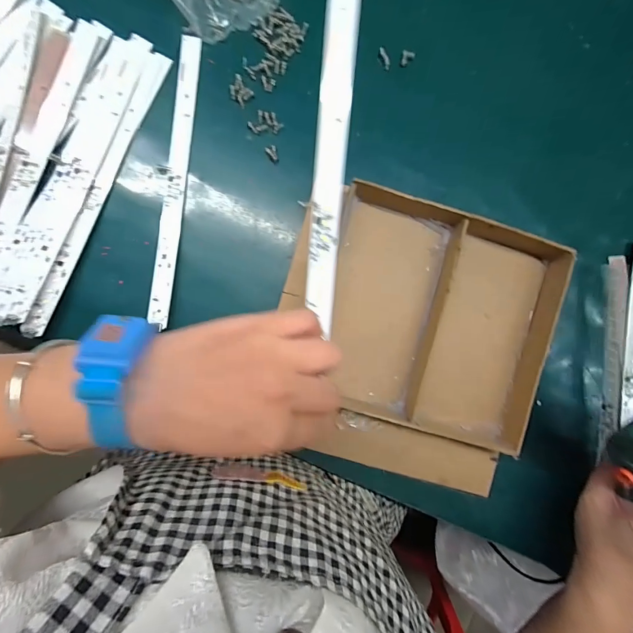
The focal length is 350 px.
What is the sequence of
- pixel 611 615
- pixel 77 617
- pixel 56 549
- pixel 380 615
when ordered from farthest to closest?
1. pixel 611 615
2. pixel 380 615
3. pixel 56 549
4. pixel 77 617

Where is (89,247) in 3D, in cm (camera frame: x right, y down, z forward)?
(-21.3, -6.5, 33.3)

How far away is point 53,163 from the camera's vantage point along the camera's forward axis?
1.076 ft

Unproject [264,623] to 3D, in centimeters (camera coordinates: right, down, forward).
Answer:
(-2.4, 13.8, 15.9)

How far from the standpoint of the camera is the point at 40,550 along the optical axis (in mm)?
161

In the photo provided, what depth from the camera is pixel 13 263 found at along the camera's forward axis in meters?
0.321

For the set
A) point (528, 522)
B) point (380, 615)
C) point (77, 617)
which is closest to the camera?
point (77, 617)

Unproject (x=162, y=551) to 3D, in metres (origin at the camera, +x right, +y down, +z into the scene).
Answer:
(-0.079, 0.120, 0.181)

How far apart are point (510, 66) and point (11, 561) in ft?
1.786

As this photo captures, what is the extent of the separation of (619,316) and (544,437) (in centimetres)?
14.7

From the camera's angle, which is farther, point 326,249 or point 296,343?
point 326,249

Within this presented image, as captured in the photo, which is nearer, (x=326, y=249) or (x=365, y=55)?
(x=326, y=249)

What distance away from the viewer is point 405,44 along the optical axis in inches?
14.40

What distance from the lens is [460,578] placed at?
2.154 feet

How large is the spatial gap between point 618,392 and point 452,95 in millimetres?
347

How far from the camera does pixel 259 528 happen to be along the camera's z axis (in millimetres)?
207

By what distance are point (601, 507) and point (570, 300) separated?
0.198 meters

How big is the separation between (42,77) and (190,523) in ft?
1.338

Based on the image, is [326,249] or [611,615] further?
[611,615]

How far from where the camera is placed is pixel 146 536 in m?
0.185

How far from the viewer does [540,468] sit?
373 millimetres

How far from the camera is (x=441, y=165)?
1.227 feet

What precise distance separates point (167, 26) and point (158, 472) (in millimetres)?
408
